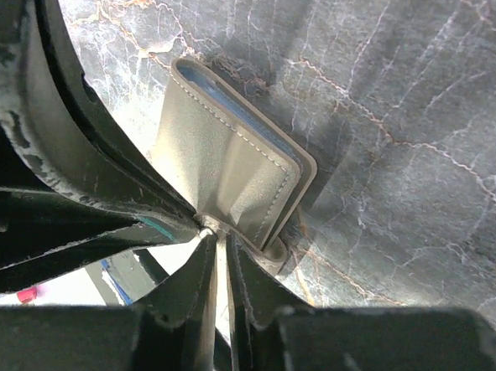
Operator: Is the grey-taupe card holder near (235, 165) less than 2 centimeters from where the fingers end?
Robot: No
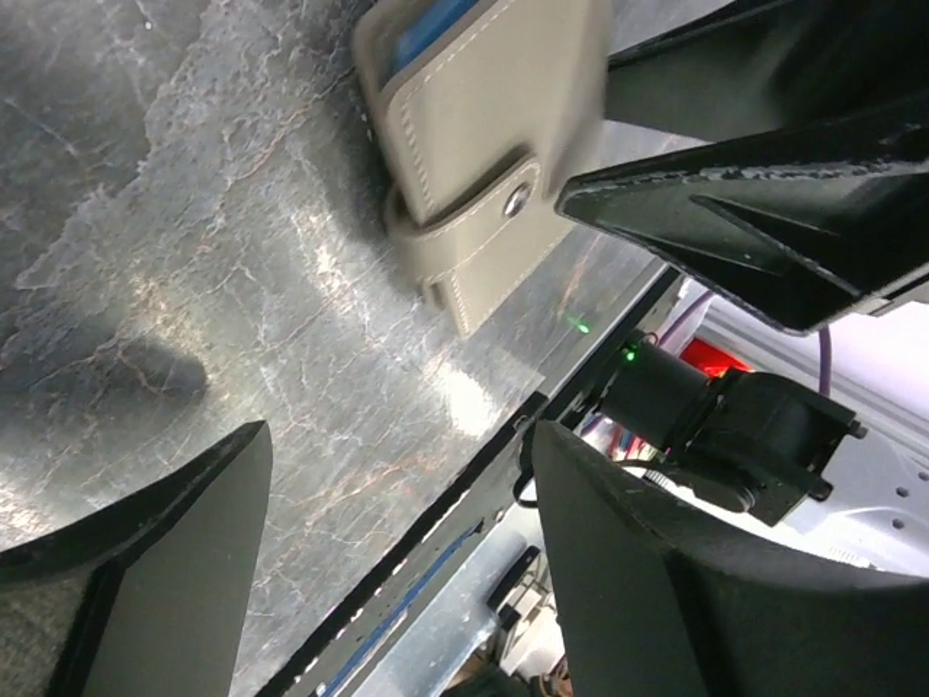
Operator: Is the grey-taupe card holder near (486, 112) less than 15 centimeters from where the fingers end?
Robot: Yes
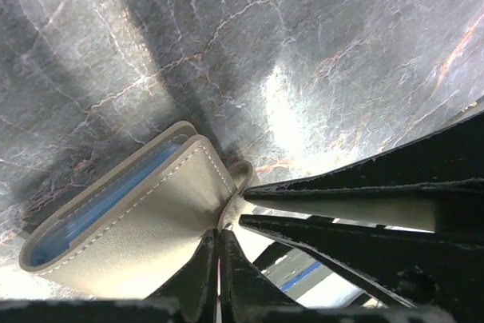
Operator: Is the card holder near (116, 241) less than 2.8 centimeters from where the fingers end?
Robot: No
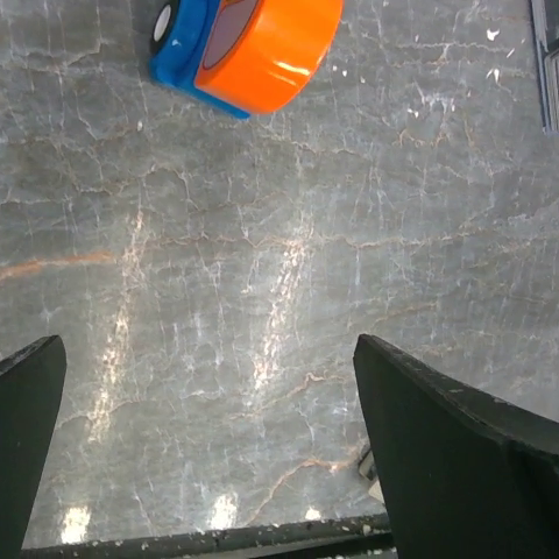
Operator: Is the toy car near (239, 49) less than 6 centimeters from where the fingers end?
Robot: No
